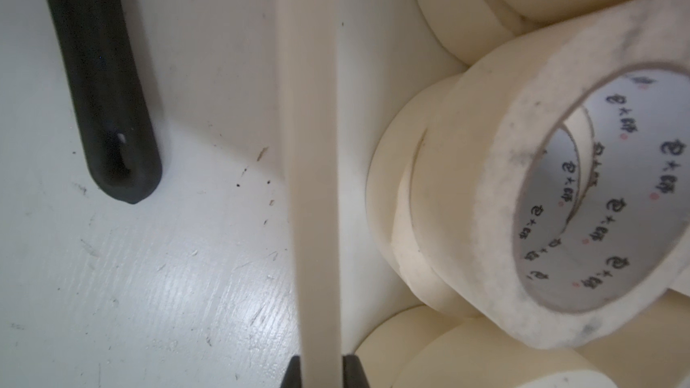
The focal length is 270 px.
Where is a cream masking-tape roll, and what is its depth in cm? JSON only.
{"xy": [625, 60], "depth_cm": 8.1}
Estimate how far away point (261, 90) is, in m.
0.126
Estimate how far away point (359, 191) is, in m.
0.151
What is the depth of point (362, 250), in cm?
16.2
